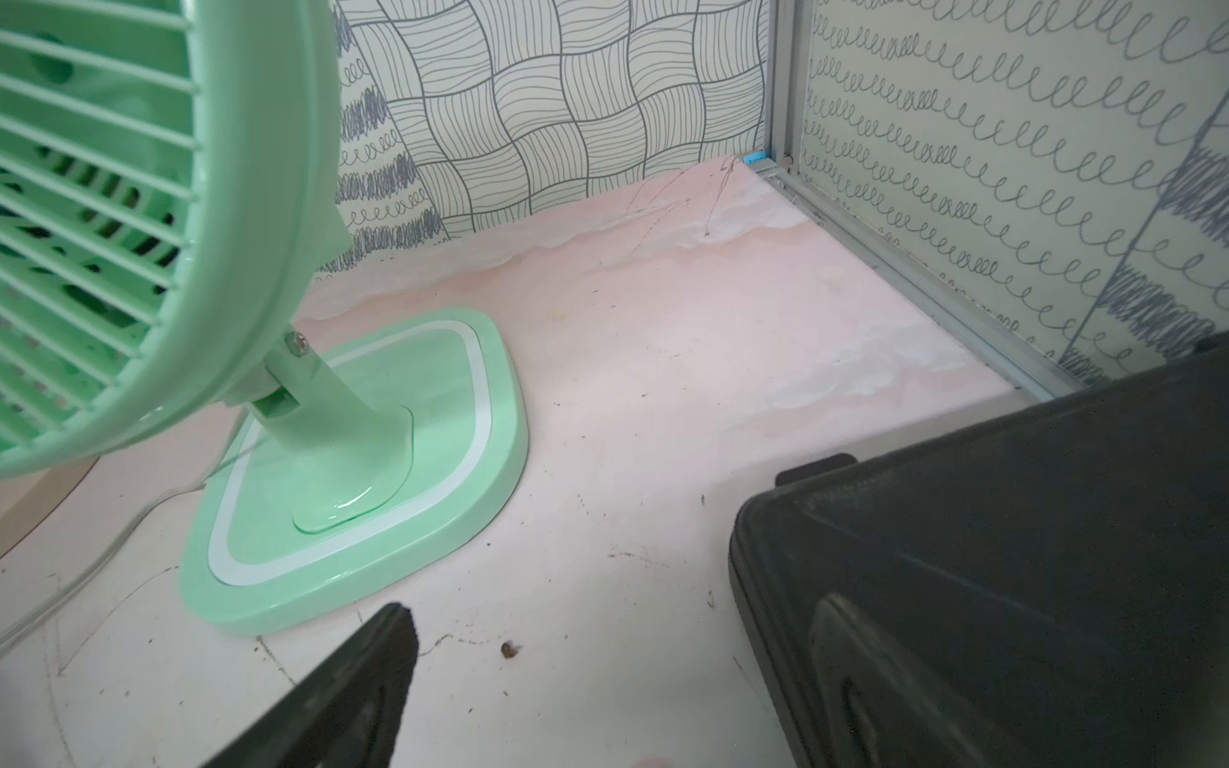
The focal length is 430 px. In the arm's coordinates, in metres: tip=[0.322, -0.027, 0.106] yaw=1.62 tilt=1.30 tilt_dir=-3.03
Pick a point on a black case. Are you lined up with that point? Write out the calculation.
Black case: at (1030, 566)
Where the gripper would land if it went straight down: (661, 724)
Error right in the picture: about 0.105 m
Error up in the picture: about 0.016 m
Picture right, in the arm's axes = (cos(yaw), sin(yaw)) = (cos(1.62), sin(1.62)) = (-0.049, 0.999)
Picture up, in the arm's axes = (-sin(yaw), cos(yaw)) = (-0.999, -0.049)
Move = error right * picture right + error up * picture up = 0.105 * (-0.049, 0.999) + 0.016 * (-0.999, -0.049) = (-0.021, 0.104) m
New position = tip + move = (0.322, -0.027) + (-0.021, 0.104) = (0.301, 0.077) m
Length of the move = sqrt((-0.021)^2 + 0.104^2) = 0.106 m
Lined up (within 0.02 m)? 0.106 >= 0.02, so no
